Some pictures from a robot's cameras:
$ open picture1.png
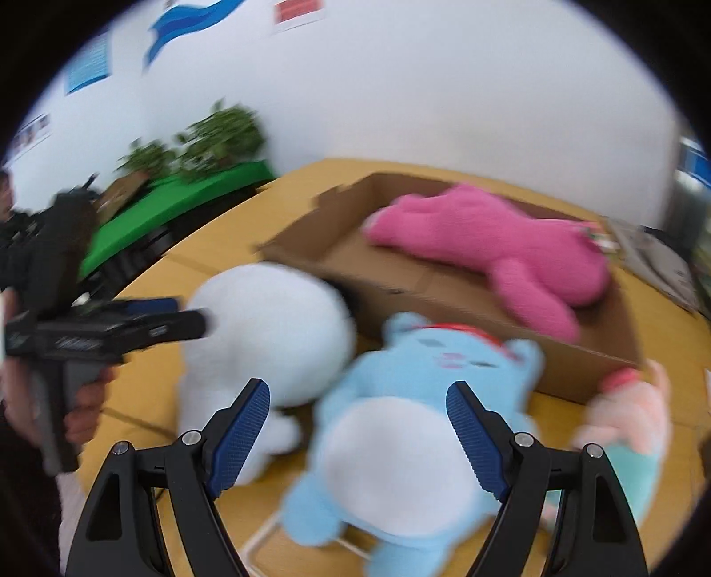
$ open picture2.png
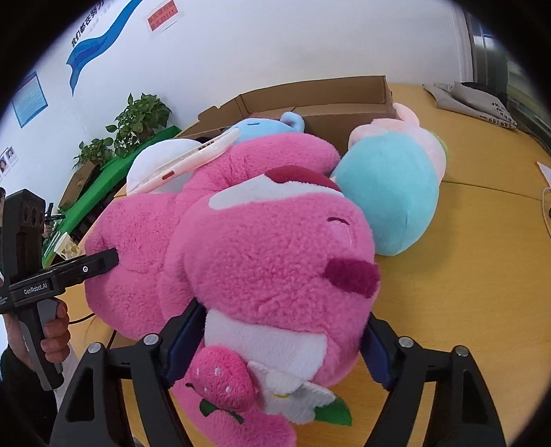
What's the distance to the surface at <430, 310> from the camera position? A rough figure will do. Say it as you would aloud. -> thirteen centimetres
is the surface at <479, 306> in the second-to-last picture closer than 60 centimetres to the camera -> yes
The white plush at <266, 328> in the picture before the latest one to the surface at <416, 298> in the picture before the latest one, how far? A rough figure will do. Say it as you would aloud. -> thirteen centimetres
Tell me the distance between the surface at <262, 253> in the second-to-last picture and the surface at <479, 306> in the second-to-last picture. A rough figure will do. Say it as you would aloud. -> twenty-eight centimetres
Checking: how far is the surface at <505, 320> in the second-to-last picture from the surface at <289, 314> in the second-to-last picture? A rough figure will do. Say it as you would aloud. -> twenty-six centimetres
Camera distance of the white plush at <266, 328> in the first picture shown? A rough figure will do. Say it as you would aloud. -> nineteen centimetres
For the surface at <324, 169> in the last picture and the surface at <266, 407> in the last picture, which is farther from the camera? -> the surface at <324, 169> in the last picture
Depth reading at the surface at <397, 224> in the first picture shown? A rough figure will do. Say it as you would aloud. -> forty centimetres
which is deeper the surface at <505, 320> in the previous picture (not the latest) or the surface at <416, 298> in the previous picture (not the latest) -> the surface at <505, 320> in the previous picture (not the latest)
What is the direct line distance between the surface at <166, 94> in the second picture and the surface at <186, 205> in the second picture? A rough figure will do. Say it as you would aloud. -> one hundred thirty-eight centimetres
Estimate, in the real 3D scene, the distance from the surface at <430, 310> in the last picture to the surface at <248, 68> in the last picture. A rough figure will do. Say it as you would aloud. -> one hundred fourteen centimetres
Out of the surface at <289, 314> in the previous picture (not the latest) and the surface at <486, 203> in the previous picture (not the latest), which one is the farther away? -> the surface at <486, 203> in the previous picture (not the latest)
